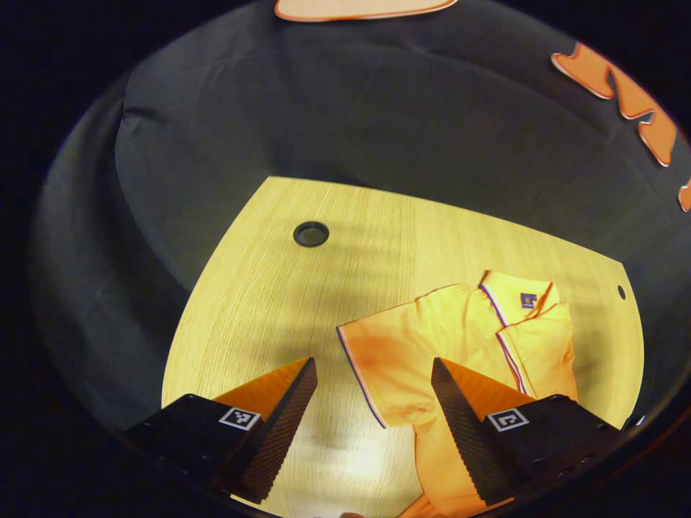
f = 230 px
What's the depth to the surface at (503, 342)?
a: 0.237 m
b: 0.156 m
a
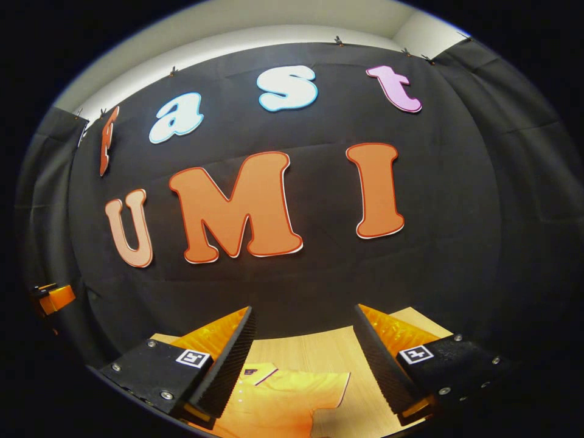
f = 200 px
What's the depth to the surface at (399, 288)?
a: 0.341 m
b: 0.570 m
b
